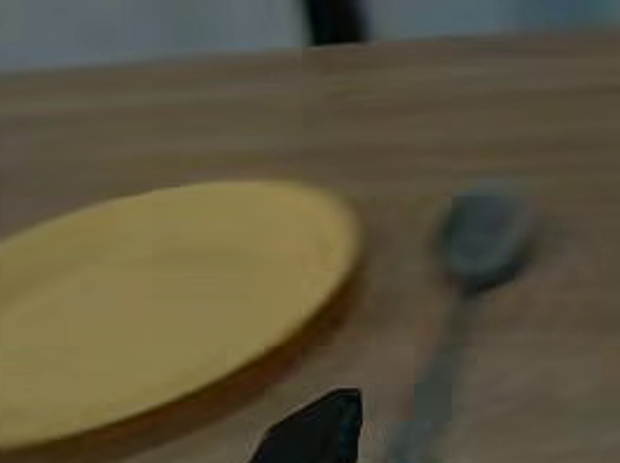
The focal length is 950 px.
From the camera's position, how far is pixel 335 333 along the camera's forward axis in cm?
33.2

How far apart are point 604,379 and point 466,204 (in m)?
0.12

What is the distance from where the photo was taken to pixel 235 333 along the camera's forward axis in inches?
13.22

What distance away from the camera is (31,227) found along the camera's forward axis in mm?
463

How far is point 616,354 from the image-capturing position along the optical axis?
284 millimetres

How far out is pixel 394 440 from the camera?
0.27 meters

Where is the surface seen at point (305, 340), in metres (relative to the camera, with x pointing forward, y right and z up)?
(0.333, -0.001, -0.038)

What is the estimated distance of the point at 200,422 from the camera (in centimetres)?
30.0

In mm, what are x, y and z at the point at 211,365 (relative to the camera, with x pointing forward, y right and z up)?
(315, -31, -44)

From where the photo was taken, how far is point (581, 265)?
0.34 metres

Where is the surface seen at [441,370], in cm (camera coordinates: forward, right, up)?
(29.7, 4.2, -4.4)

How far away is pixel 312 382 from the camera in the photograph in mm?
306

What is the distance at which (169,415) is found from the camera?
0.31 metres

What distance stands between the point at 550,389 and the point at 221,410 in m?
0.10
